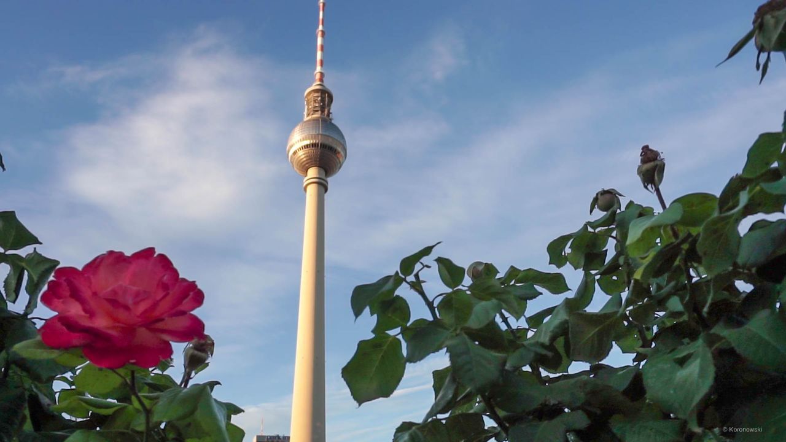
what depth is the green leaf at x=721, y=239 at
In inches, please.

24.6 inches.

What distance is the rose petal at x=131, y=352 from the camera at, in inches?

23.7 inches.

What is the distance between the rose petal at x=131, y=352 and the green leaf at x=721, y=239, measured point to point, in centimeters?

37.4 centimeters.

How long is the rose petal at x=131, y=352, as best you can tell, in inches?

2.1 inches.

